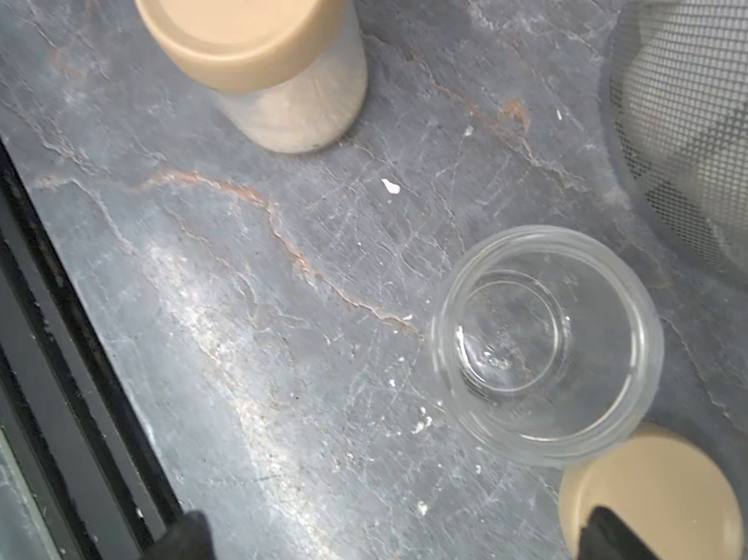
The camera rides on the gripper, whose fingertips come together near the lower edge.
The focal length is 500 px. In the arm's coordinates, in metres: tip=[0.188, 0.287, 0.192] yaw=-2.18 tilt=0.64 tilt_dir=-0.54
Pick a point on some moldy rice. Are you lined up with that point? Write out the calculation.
Moldy rice: at (293, 114)
Going straight down, the gripper lands at: (416, 409)
Error right in the image ≈ -0.058 m
Error up in the image ≈ 0.132 m
Image right, in the arm's axes = (cos(yaw), sin(yaw)) = (cos(-2.18), sin(-2.18)) = (-0.572, -0.820)
Image up, in the arm's axes = (-sin(yaw), cos(yaw)) = (0.820, -0.572)
Move = error right × image right + error up × image up = -0.058 × (-0.572, -0.820) + 0.132 × (0.820, -0.572) = (0.141, -0.028) m
New position = tip + move = (0.188, 0.287) + (0.141, -0.028) = (0.329, 0.259) m
Length of the move = √(0.141² + (-0.028)²) = 0.144 m
Lined up (within 0.02 m)? 0.144 ≥ 0.02, so no
